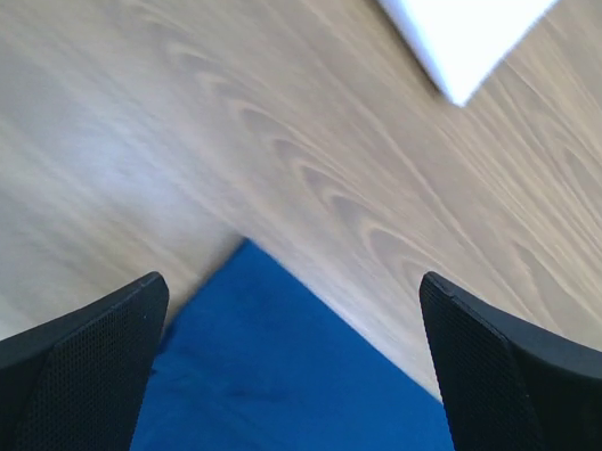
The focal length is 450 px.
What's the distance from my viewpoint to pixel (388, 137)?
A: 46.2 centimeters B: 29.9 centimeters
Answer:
B
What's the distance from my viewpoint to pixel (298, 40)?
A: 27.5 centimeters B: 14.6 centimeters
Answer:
A
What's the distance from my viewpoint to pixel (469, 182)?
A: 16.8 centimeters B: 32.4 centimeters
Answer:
B
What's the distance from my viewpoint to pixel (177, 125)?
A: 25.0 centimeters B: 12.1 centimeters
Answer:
A
